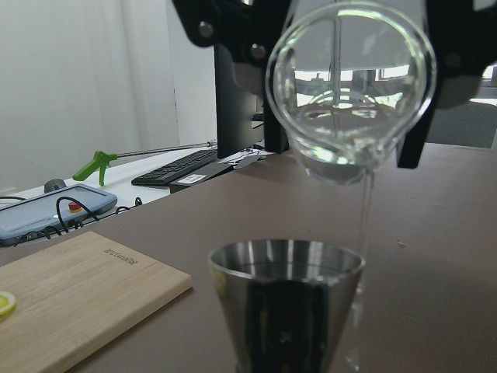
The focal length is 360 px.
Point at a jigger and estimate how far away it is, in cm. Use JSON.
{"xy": [287, 291], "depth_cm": 9.1}
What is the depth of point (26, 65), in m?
2.246
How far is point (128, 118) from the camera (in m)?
2.554
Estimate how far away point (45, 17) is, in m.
2.280
